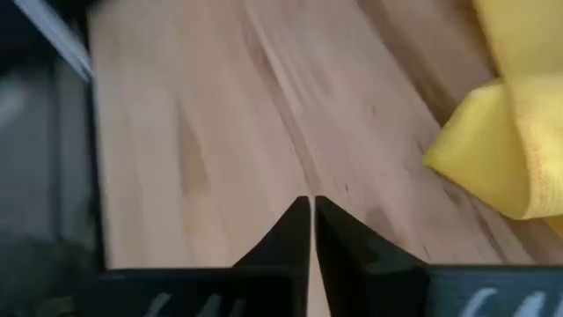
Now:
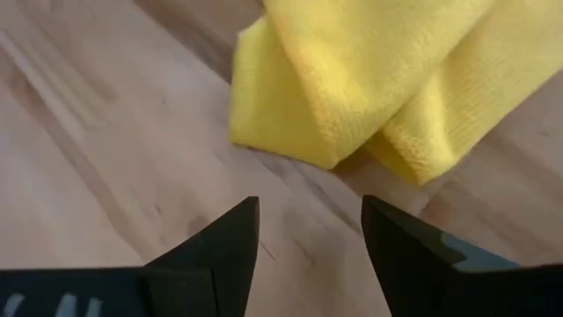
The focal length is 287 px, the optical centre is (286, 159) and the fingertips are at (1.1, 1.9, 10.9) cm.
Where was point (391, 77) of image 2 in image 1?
out of view
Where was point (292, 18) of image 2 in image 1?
[531, 104]
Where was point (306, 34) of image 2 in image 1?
[544, 122]
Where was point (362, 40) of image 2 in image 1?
out of view
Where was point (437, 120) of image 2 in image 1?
out of view
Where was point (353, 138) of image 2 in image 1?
[553, 211]
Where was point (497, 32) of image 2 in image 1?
out of view
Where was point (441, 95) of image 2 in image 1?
out of view
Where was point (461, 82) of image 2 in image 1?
out of view
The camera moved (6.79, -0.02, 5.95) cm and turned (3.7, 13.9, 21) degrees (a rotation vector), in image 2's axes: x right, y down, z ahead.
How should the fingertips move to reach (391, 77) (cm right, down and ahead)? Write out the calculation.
Match in image 1: out of view, so can't triangulate
Depth by eye ≈ 9.5 cm
Right of the camera = (x - centre x) · depth / focal length = (391 - 286) · 9.5 / 287 = 3.5 cm
Down from the camera = (y - centre y) · depth / focal length = (77 - 159) · 9.5 / 287 = -2.7 cm
From the fingertips = (right, down, depth) - fingertips = (3.5, -2.7, 9.5) - (1.1, 1.9, 10.9) = (2.4, -4.6, -1.4) cm
Is that point where the fingertips would close? no
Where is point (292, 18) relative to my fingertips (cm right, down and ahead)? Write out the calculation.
Match in image 1: (531, 104)
Lens distortion: small
Without the rotation = (531, 104) rotated by (-3.7, -13.9, -21) degrees = (402, 70)
Disparity in x = 402 - 292 = 110 px
Pixels from centre = 402 - 286 = 116 px
Depth = (focal length · move right - pixels from centre · move ahead) / disparity = (287 · 6.79 - 116 · 5.95) / 110 = (1948.73 - 690.2) / 110 = 1258.53 / 110 = 11.4 cm
Right of the camera = (x - centre x) · depth / focal length = (292 - 286) · 11.4 / 287 = 0.2 cm
Down from the camera = (y - centre y) · depth / focal length = (18 - 159) · 11.4 / 287 = -5.6 cm
From the fingertips = (right, down, depth) - fingertips = (0.2, -5.6, 11.4) - (1.1, 1.9, 10.9) = (-0.9, -7.5, 0.5) cm
Is that point where the fingertips would close? no
